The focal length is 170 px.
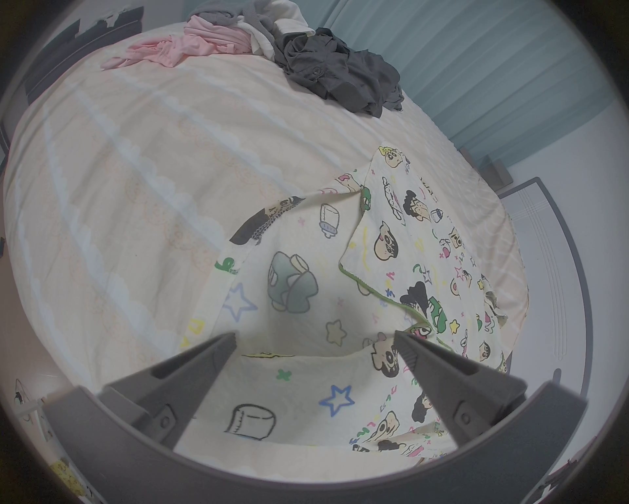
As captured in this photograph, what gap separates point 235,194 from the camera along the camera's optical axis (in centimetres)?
12.8

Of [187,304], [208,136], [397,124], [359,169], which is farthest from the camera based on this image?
[397,124]

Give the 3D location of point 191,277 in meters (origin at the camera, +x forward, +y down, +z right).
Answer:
(0.097, 0.017, -0.081)

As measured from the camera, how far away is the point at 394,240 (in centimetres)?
18.5

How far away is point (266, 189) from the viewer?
0.140m

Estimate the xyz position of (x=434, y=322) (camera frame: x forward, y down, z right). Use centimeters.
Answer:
(17.9, 8.9, 15.4)

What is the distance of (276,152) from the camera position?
0.509ft

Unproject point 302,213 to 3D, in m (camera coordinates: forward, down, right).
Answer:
(0.149, -0.035, -0.010)

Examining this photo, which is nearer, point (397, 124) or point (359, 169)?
point (359, 169)

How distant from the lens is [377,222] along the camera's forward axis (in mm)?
175

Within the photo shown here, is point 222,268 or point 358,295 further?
point 358,295

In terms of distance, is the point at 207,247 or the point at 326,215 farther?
the point at 326,215

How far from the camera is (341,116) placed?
0.764ft

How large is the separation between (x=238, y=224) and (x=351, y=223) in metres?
0.103

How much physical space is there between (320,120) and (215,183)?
17.9 centimetres

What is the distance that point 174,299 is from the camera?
0.088 m

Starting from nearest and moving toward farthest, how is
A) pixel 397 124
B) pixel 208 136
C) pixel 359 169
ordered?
pixel 208 136 → pixel 359 169 → pixel 397 124

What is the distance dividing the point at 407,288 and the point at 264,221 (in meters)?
0.160

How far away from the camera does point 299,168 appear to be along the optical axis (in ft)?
0.525

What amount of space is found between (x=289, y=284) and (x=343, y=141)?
0.205 m

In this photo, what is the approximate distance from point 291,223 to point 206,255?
7.1 cm

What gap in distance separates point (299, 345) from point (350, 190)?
0.148m

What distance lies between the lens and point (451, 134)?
929mm
